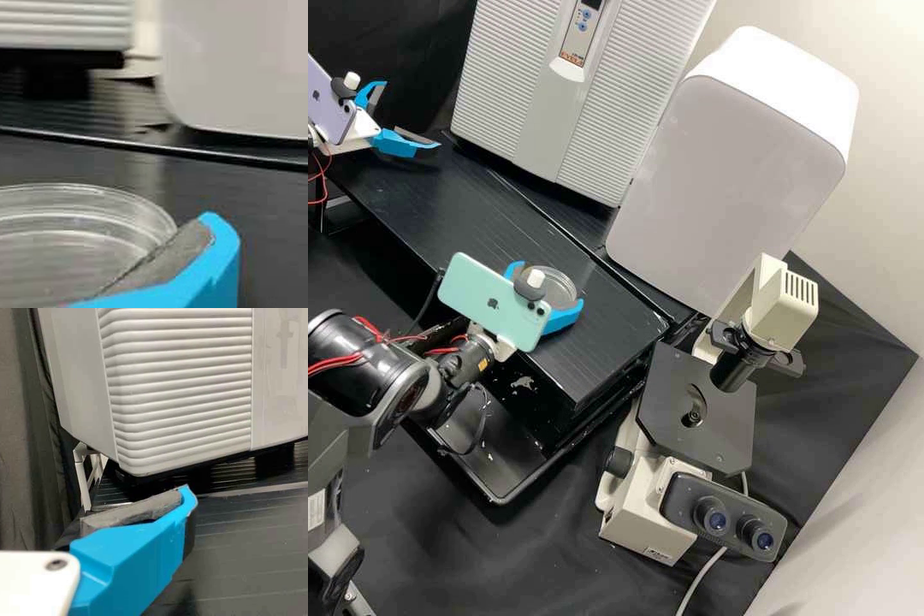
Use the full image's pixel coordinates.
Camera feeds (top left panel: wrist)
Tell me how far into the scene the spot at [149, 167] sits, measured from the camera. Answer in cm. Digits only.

30.0

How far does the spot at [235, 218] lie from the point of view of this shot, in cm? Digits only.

24.2

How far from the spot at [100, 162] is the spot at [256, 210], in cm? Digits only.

9.6

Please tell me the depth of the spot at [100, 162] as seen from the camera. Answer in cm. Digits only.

30.5

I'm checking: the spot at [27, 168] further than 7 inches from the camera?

Yes.

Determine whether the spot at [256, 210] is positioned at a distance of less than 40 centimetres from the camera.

Yes.

